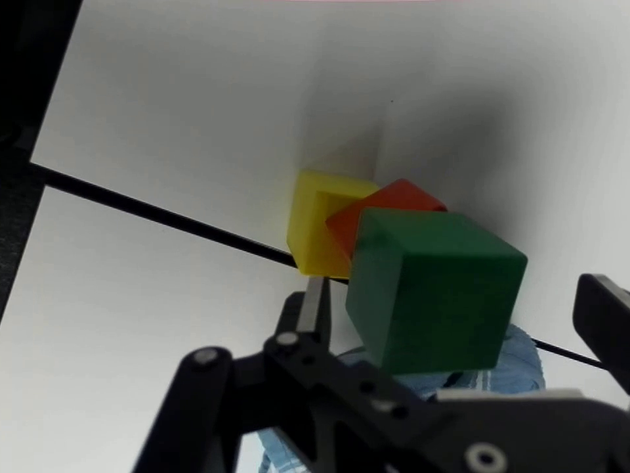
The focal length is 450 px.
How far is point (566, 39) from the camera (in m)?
0.302
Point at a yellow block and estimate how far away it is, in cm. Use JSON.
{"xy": [326, 192], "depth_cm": 23.7}
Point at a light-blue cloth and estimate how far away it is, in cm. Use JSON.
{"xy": [516, 376], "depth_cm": 30.6}
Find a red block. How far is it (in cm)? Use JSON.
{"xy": [402, 196], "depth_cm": 22.7}
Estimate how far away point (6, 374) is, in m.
0.274
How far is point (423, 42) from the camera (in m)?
0.274
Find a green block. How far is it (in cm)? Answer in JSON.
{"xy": [437, 271], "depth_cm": 15.7}
